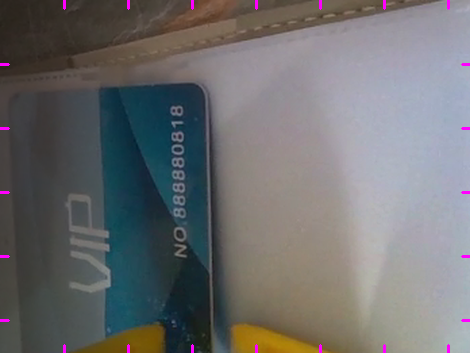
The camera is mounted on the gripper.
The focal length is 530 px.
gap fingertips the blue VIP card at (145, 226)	2.4 centimetres
